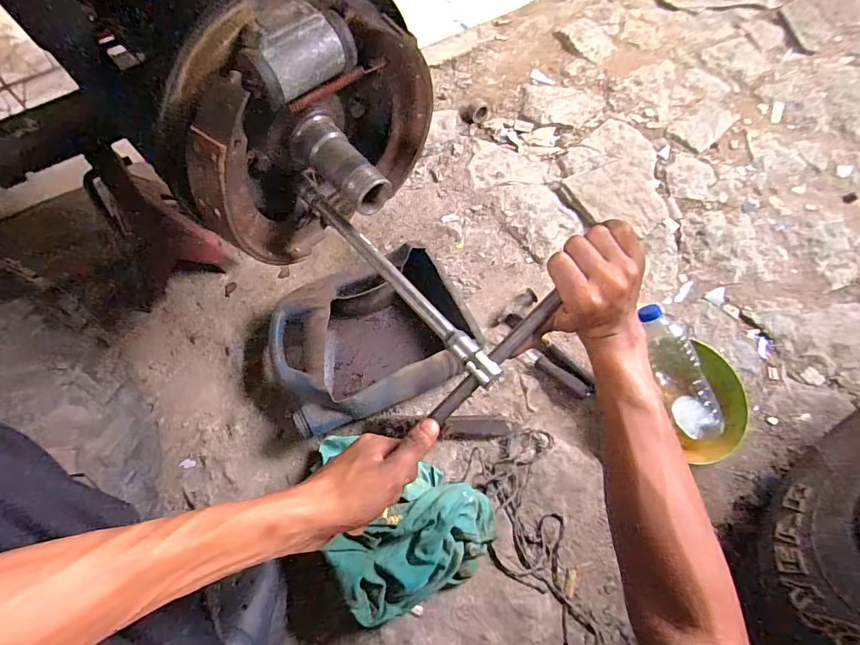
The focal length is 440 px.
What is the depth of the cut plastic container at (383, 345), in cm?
71.9
